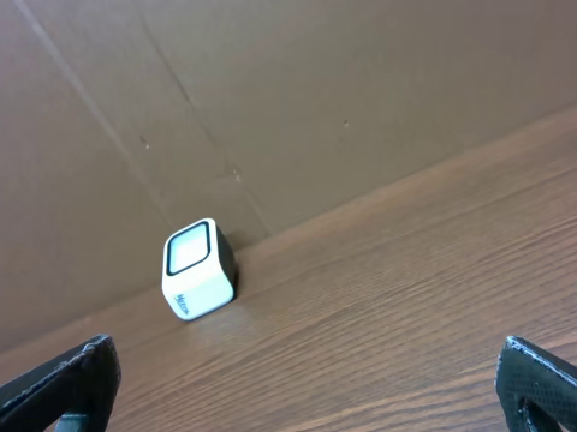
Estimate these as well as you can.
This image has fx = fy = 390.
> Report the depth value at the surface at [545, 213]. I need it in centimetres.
Depth: 39.0 cm.
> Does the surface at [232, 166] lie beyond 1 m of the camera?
no
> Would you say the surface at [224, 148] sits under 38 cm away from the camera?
no
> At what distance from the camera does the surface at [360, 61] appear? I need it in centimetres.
It's roughly 55.6 cm from the lens.
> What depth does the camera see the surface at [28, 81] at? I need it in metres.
Depth: 0.607 m.
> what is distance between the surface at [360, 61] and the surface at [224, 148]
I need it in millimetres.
Approximately 246 mm.
